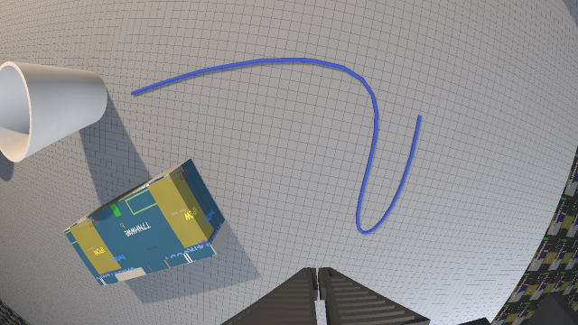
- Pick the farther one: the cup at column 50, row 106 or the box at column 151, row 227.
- The box
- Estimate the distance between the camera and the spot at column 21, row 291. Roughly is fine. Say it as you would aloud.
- Three hundred seventy-one millimetres
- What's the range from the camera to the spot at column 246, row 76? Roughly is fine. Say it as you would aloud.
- Two hundred twenty-two millimetres
